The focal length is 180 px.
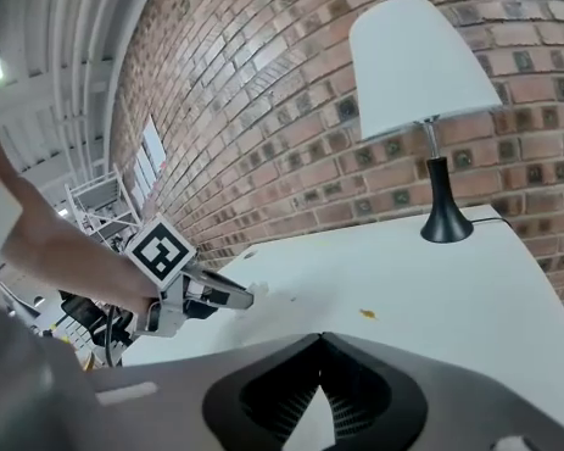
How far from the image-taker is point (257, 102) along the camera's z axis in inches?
20.05

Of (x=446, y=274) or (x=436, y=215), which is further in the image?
(x=436, y=215)

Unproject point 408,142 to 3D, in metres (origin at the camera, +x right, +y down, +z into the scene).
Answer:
(0.263, -0.189, 0.322)

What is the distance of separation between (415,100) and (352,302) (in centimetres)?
26.7

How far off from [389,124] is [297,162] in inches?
13.47

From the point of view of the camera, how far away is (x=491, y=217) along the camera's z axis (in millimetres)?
204

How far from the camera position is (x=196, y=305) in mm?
269

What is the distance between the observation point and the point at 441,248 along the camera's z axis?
0.222m

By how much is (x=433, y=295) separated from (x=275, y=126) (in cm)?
54.3

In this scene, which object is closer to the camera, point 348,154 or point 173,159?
point 348,154

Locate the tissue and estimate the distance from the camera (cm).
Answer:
[260,291], 29.5 cm

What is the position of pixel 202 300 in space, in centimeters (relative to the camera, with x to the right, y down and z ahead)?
(-11.5, 10.2, 24.5)

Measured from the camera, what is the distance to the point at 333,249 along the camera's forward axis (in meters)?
0.406

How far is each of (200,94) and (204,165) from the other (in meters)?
0.285

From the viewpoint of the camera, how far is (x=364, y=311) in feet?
0.655

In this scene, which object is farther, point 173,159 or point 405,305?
point 173,159

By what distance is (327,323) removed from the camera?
0.213m

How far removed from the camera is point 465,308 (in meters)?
0.119
